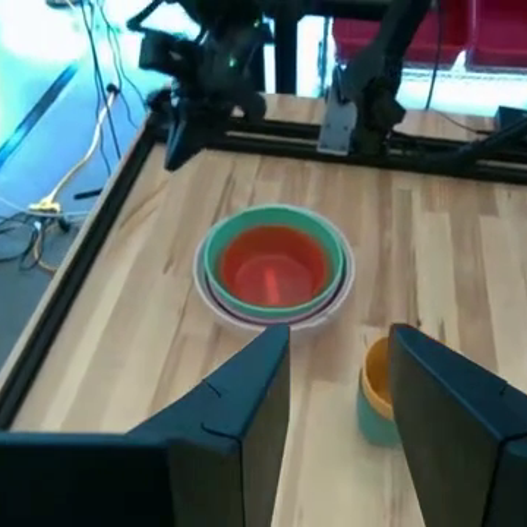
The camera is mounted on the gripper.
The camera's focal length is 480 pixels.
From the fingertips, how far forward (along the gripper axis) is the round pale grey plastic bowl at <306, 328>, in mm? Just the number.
347
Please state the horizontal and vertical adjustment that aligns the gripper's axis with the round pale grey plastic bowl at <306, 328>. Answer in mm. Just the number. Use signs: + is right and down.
3, 171
